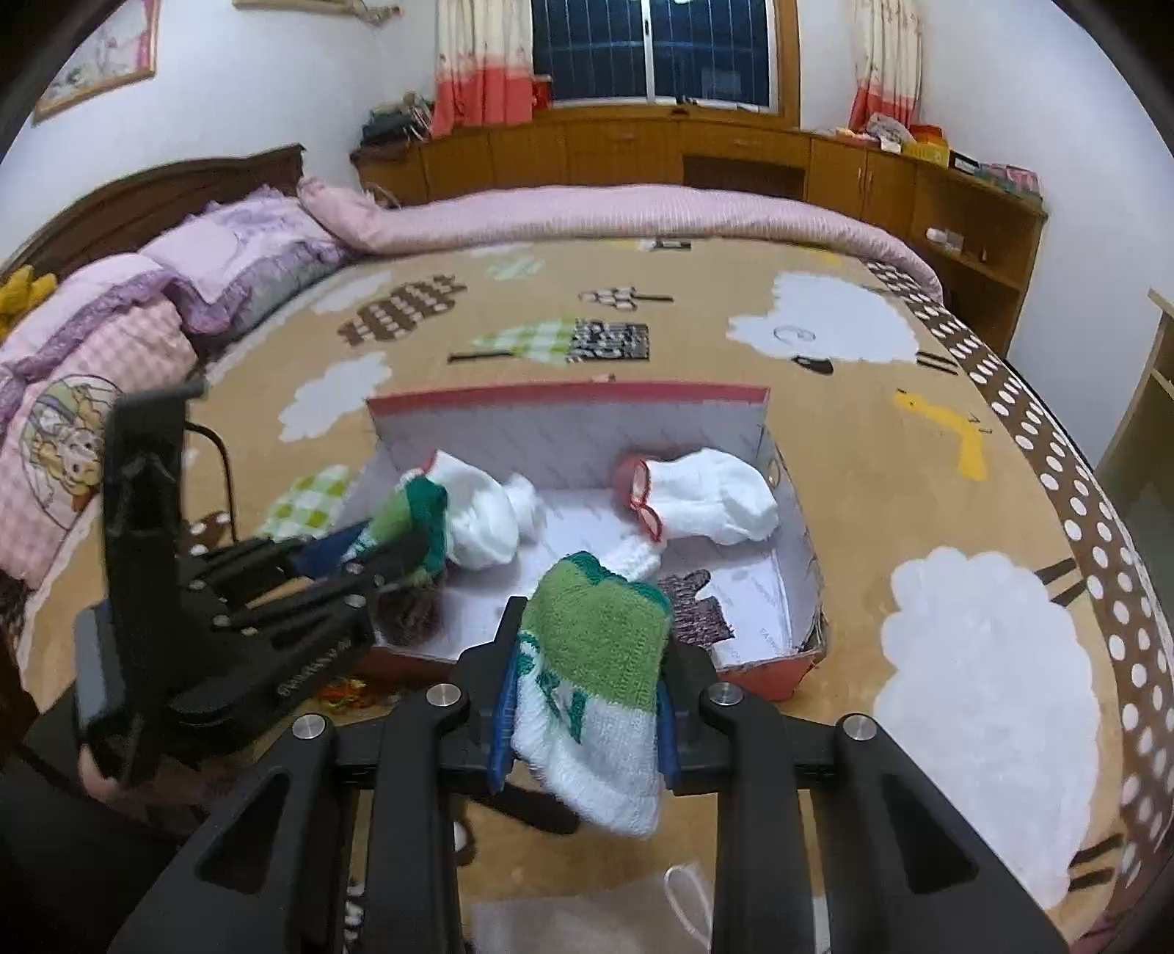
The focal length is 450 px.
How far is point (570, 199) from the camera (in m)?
0.98
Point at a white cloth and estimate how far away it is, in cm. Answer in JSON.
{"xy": [486, 518], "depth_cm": 26.3}
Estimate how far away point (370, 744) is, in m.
0.07
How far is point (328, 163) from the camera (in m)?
1.52
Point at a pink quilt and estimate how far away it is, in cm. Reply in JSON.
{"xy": [556, 210], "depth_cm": 90.2}
